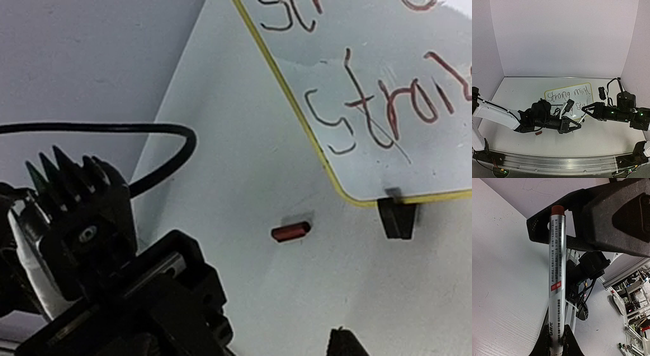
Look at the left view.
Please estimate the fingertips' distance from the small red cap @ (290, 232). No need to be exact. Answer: The distance from the fingertips to the small red cap @ (290, 232) is 31 cm.
